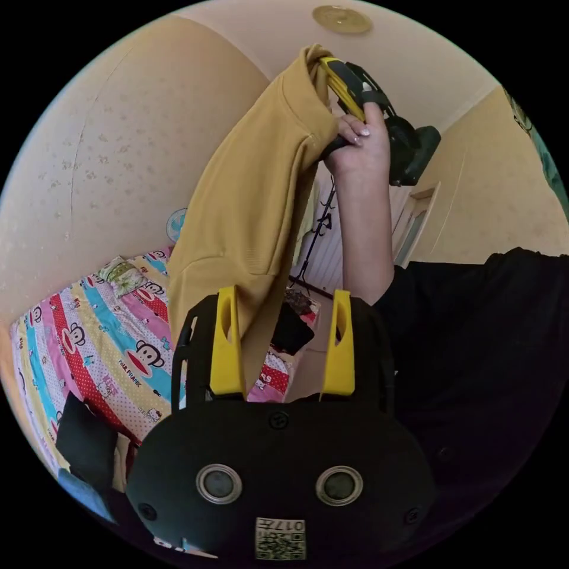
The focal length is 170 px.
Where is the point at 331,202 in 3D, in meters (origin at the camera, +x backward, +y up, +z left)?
(-2.159, 1.265, -0.630)

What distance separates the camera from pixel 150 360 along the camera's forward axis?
2.086 feet

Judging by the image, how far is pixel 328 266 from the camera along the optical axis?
106.49 inches

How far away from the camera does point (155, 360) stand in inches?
25.68

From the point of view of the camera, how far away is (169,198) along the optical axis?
4.158 feet

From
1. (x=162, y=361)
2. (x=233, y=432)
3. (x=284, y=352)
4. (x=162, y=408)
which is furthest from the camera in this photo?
(x=284, y=352)

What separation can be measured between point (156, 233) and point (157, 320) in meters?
1.06

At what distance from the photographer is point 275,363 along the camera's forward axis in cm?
89.3

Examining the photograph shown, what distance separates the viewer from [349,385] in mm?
62

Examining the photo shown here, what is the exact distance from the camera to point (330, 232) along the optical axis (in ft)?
7.90

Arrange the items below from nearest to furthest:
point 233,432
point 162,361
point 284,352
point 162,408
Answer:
point 233,432 < point 162,408 < point 162,361 < point 284,352

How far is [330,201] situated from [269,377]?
89.37 inches

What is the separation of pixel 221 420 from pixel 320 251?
2.69 metres

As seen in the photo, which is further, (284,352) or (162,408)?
(284,352)

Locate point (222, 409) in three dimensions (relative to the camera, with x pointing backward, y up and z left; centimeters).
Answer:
(-4.7, -4.2, 2.3)

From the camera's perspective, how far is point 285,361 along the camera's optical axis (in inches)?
36.18

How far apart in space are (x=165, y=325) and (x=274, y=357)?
0.69 metres

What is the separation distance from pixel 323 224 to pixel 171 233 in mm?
1975

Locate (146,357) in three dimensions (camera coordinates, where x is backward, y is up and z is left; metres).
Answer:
(-0.633, -0.345, 0.730)

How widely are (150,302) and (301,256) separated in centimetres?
217.7

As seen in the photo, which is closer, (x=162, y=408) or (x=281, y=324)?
(x=162, y=408)

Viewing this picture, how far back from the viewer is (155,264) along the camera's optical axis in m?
1.25

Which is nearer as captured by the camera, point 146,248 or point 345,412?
point 345,412
